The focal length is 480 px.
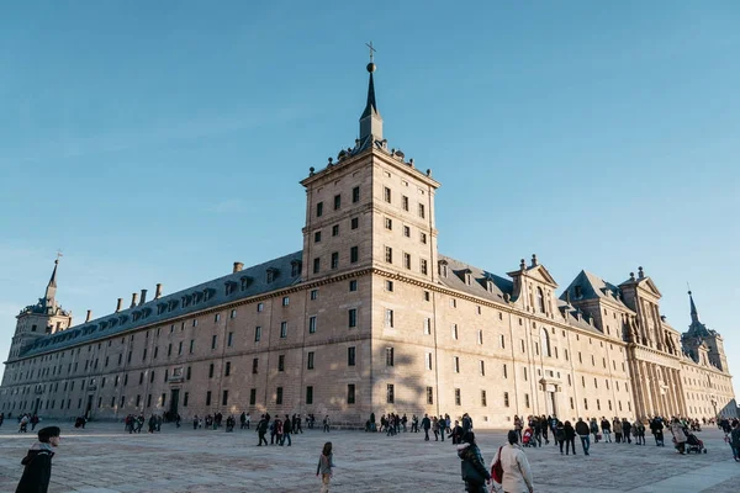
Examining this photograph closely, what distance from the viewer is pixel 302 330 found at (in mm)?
42438

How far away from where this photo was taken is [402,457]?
1864cm

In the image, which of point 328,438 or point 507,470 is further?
point 328,438

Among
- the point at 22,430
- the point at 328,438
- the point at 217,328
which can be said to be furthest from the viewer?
the point at 217,328

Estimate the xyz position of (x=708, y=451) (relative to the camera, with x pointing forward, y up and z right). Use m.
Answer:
(23.62, -10.03, 16.53)

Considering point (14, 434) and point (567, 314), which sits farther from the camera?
point (567, 314)

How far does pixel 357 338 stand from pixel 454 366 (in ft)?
37.8

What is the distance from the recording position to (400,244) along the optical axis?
4244 cm

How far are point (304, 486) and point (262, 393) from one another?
33.7 m

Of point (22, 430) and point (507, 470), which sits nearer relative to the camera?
point (507, 470)

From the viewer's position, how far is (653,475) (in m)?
14.7

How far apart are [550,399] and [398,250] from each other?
2932 cm

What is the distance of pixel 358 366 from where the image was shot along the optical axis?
36781mm

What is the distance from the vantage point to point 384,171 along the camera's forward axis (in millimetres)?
43219

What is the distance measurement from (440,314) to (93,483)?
114ft

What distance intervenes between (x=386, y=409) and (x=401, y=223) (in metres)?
16.0

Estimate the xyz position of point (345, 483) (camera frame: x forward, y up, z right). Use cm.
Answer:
(1245, -611, -62)

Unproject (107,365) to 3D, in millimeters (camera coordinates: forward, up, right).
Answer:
(70375, -17315, -38129)

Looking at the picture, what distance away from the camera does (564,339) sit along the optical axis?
62.8m

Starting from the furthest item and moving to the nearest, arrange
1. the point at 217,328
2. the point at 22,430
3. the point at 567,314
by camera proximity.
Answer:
the point at 567,314 → the point at 217,328 → the point at 22,430

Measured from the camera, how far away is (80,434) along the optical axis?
32781 millimetres

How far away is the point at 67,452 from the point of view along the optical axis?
64.7 ft

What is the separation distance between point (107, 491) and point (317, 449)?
12.3 metres
